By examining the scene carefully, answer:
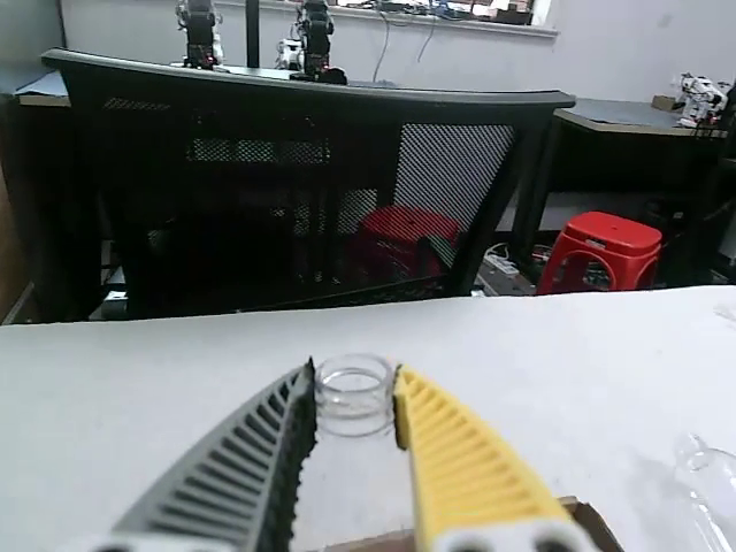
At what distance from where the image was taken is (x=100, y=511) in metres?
0.270

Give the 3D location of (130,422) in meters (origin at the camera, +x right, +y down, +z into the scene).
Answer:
(-0.150, 0.091, 0.329)

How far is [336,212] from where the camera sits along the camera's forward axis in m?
0.562

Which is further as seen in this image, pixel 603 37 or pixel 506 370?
pixel 603 37

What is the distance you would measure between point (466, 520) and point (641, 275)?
5.337 feet

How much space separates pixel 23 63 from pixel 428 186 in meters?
1.408

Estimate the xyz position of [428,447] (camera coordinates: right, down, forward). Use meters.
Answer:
(0.011, 0.033, 0.100)

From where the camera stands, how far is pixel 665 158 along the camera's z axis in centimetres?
203.8

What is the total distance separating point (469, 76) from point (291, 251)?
5.225 feet

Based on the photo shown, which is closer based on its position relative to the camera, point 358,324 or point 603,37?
point 358,324

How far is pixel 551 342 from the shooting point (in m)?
0.455

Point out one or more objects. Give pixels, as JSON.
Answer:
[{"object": "clear bottle", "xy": [352, 407]}]

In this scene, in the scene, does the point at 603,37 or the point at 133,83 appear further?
the point at 603,37

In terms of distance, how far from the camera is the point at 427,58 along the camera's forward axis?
6.130 feet

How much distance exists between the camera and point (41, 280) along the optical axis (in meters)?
1.389

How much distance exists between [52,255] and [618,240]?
161.7 cm

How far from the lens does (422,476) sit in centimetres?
9.3

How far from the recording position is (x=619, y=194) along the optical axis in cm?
209.1
